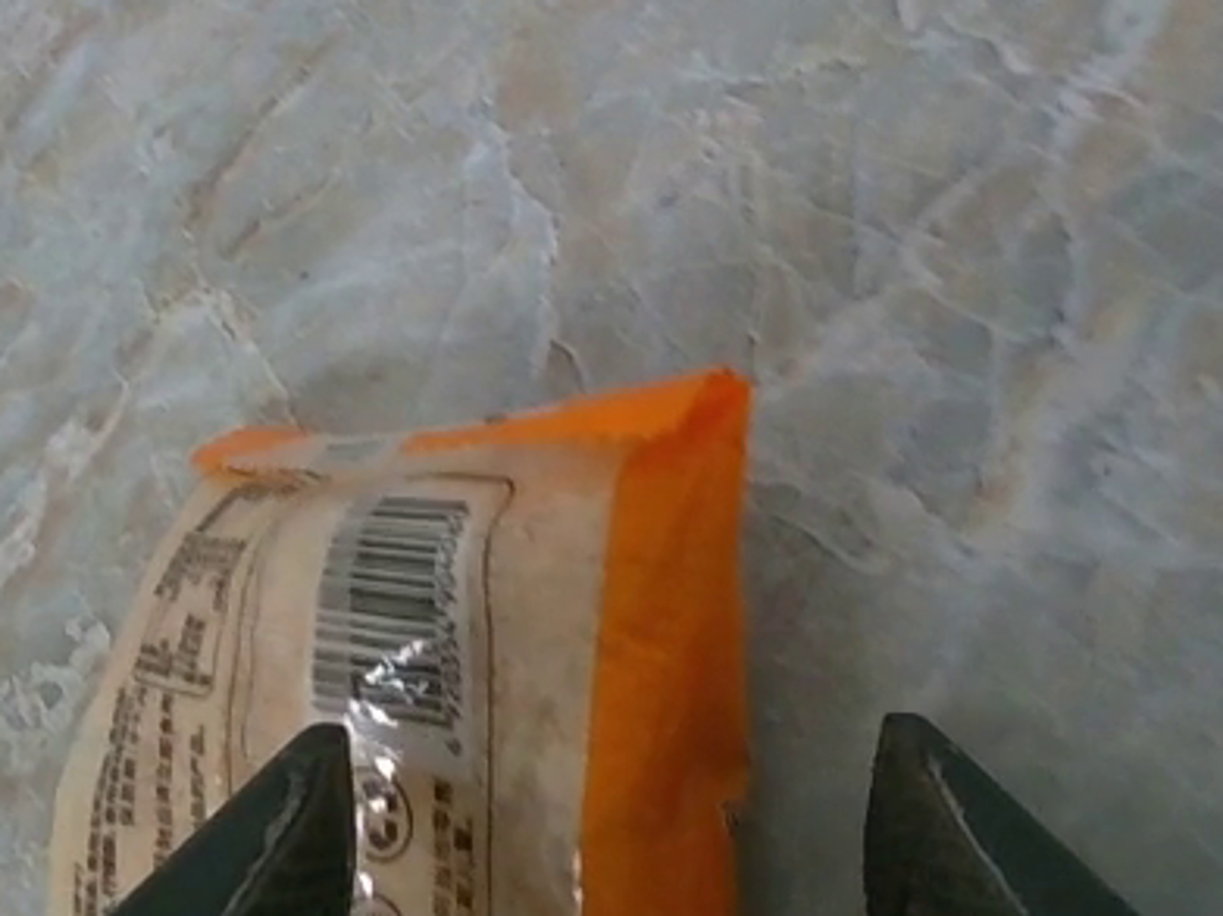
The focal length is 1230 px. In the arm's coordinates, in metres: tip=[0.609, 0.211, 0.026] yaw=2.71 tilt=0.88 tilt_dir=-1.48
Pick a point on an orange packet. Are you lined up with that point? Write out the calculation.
Orange packet: pixel (398, 689)
Going straight down, the gripper lands at: (617, 786)
Gap right in the image ≈ -0.016 m
Gap up in the image ≈ 0.007 m
Image right, in the arm's axes = (cos(yaw), sin(yaw)) = (cos(2.71), sin(2.71)) = (-0.908, 0.418)
Image up, in the arm's axes = (-sin(yaw), cos(yaw)) = (-0.418, -0.908)
Move = gap right · image right + gap up · image up = -0.016 · (-0.908, 0.418) + 0.007 · (-0.418, -0.908) = (0.012, -0.013) m
Target = tip + move = (0.609, 0.211) + (0.012, -0.013) = (0.621, 0.198) m
Distance to move = √(0.012² + (-0.013)²) = 0.018 m
Lined up (within 0.02 m)? 0.018 < 0.02, so yes
